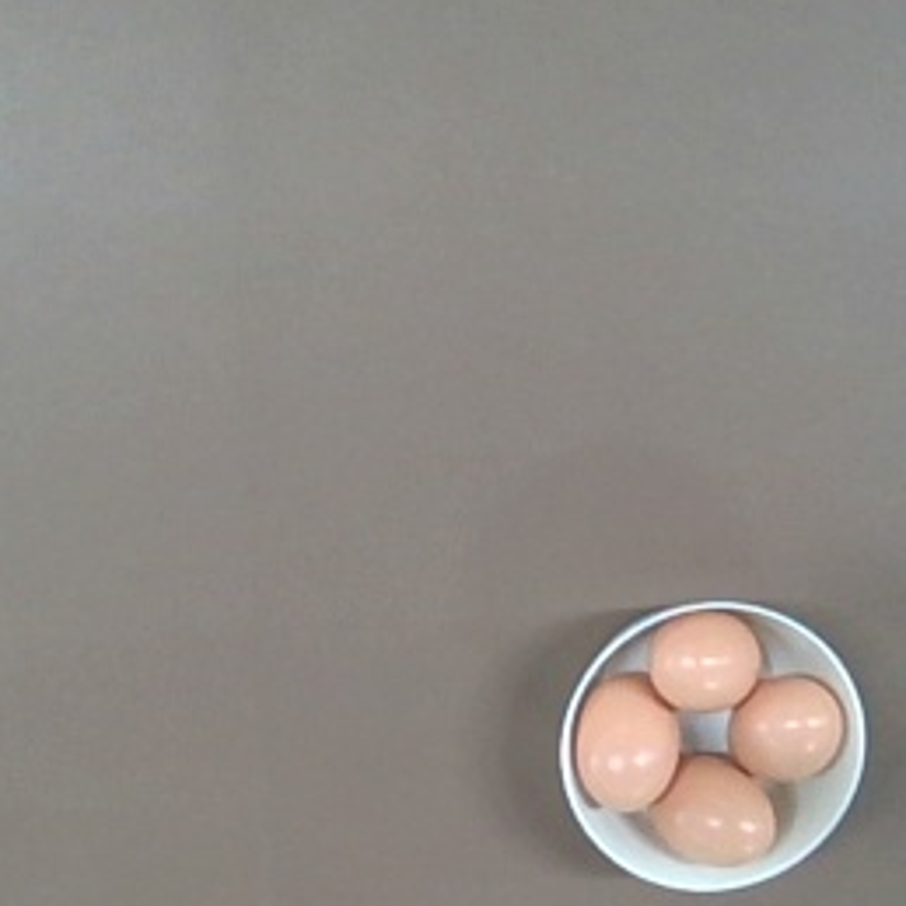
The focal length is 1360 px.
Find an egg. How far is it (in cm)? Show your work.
Position in the image: (631, 736)
Edges: (627, 676), (627, 809)
Apparent size = 809 - 676 = 133 px
True size ≈ 5.1 cm
Depth = focal length * true size / apparent size = 1360 * 5.1 / 133 = 52.2 cm
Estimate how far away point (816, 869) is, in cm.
58.5
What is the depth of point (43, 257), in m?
0.529
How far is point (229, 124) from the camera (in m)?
0.517
